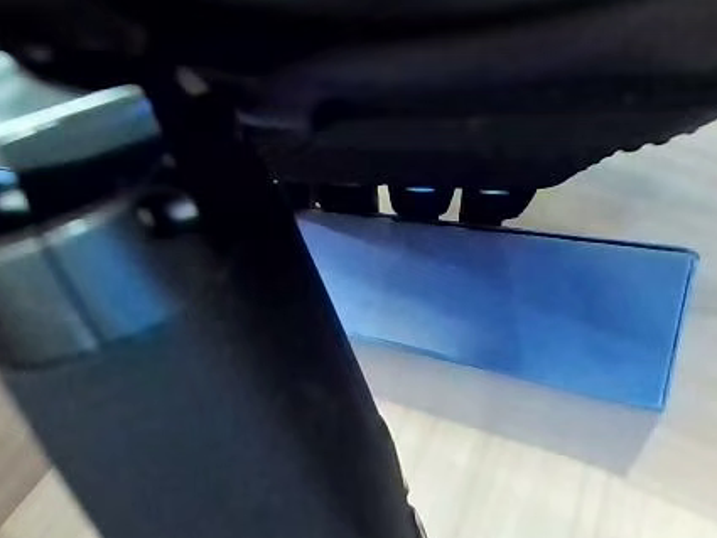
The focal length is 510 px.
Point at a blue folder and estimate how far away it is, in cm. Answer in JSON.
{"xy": [537, 311], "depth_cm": 10.9}
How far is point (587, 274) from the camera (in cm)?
10.7
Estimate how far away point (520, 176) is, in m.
0.083
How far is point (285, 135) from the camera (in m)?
0.064
